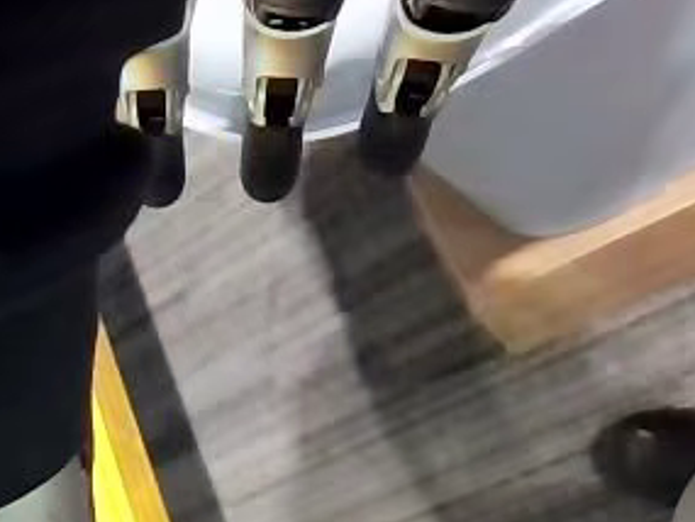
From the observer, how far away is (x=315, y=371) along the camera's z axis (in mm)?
696

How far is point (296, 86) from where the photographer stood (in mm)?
171

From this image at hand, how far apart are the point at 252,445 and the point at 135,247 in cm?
26.0

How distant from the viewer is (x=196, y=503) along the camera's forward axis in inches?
27.38

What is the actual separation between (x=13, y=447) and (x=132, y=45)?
0.108 feet

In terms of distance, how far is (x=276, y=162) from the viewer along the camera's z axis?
7.33 inches

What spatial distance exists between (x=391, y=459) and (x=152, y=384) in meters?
0.258

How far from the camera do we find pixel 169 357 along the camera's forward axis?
0.748 meters

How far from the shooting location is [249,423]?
0.701 meters

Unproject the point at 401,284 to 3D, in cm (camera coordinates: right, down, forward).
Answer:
(4.5, 2.2, 69.5)

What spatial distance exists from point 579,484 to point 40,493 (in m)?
0.607

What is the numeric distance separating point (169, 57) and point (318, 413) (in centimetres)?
57.4

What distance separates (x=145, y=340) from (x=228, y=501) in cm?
19.4

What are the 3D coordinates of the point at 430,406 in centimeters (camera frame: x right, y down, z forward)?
(6.8, 12.4, 65.7)

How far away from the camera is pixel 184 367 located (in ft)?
2.428

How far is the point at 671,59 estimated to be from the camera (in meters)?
0.339

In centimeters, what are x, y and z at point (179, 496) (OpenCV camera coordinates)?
(-16.1, 23.2, 70.2)

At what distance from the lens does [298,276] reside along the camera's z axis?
72.9cm
